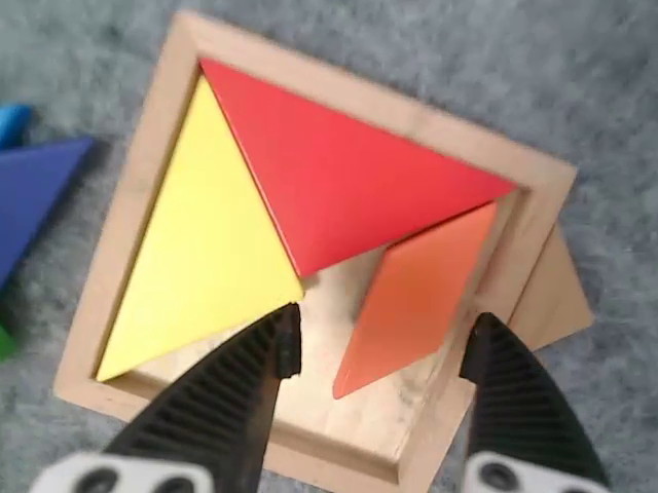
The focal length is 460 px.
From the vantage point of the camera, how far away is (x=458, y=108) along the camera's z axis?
0.141 m

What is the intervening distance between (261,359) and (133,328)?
58 millimetres

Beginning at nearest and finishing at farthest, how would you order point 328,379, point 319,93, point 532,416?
point 532,416 < point 319,93 < point 328,379

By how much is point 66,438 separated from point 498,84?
0.592ft

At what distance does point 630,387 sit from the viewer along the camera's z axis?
0.508 ft

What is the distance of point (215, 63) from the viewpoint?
0.129m

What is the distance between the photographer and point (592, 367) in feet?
0.505

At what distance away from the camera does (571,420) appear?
0.287ft

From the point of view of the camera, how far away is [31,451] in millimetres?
156

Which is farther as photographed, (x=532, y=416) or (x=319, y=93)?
(x=319, y=93)

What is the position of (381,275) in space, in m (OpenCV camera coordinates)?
(0.013, 0.009, 0.140)

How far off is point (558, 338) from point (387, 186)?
7.1 centimetres

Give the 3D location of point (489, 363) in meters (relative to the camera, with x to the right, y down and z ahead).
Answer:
(0.034, 0.026, 0.105)

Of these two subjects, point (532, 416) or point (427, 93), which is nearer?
point (532, 416)

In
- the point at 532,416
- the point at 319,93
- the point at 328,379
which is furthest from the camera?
the point at 328,379

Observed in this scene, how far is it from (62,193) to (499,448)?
139mm

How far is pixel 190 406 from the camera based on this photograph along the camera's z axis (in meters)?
0.088

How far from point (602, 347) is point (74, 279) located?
17.2 centimetres

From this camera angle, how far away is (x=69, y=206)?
14.5 centimetres

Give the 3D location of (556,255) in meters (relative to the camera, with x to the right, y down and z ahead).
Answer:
(0.066, 0.002, 0.140)

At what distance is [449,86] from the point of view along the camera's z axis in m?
0.141

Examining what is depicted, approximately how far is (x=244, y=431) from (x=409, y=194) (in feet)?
0.260
